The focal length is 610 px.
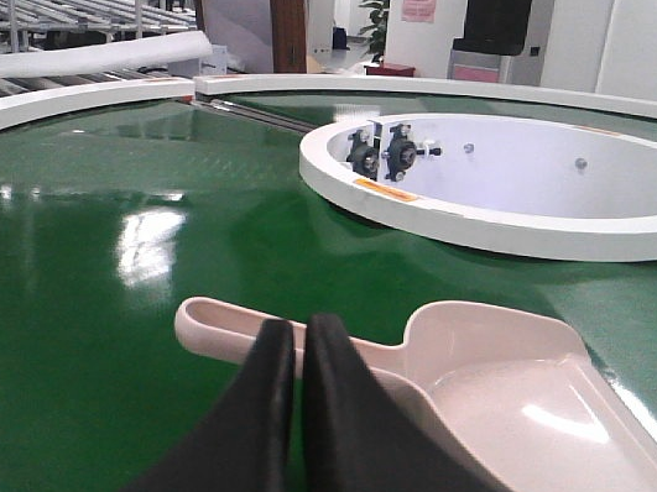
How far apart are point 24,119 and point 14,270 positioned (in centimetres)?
58.6

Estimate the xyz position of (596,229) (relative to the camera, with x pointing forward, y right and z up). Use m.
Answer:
(0.622, 0.265, 0.017)

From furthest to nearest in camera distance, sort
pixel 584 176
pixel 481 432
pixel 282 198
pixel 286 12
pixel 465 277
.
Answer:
pixel 286 12
pixel 584 176
pixel 282 198
pixel 465 277
pixel 481 432

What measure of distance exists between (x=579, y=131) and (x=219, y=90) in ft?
2.563

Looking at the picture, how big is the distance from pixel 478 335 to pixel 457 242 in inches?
8.99

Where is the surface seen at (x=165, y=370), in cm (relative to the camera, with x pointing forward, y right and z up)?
(41.3, -11.0, -8.3)

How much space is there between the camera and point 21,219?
63.0 cm

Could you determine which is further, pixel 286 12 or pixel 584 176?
pixel 286 12

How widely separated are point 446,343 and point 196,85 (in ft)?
3.696

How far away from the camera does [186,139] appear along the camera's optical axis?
1.005m

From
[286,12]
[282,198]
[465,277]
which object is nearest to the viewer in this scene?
[465,277]

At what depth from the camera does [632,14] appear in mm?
3221

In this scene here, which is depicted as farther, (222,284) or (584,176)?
(584,176)

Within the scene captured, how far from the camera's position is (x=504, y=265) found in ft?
2.020

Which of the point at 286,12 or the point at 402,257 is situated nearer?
the point at 402,257

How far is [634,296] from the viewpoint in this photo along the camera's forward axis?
22.59 inches

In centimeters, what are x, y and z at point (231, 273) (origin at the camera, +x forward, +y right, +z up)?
(55.6, -8.9, -2.5)

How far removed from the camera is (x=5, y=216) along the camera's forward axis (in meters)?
0.634

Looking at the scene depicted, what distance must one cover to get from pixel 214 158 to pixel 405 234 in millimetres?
361

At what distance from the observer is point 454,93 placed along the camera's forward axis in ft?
5.531

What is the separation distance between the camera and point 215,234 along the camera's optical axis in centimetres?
63.5

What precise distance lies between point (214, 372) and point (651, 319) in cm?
36.8

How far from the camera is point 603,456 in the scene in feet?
1.205
